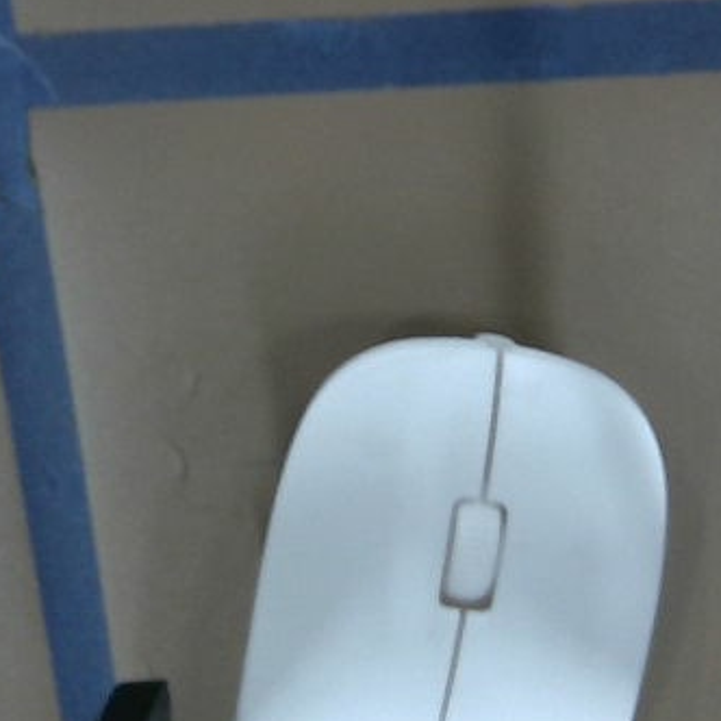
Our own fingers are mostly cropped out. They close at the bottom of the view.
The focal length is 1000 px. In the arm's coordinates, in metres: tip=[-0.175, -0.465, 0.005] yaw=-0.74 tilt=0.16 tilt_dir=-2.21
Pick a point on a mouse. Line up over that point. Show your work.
Mouse: at (448, 617)
Going straight down, the gripper lands at: (474, 705)
Gap right in the image ~ -0.005 m
Gap up in the image ~ 0.020 m
Image right, in the arm's axes = (cos(yaw), sin(yaw)) = (cos(-0.74), sin(-0.74)) = (0.738, -0.674)
Image up, in the arm's axes = (-sin(yaw), cos(yaw)) = (0.674, 0.738)
Move = gap right * image right + gap up * image up = -0.005 * (0.738, -0.674) + 0.020 * (0.674, 0.738) = (0.010, 0.018) m
Target = tip + move = (-0.175, -0.465) + (0.010, 0.018) = (-0.165, -0.447) m
Length of the move = sqrt(0.010**2 + 0.018**2) = 0.021 m
Lined up before moving (within 0.02 m)? 0.021 >= 0.02, so no
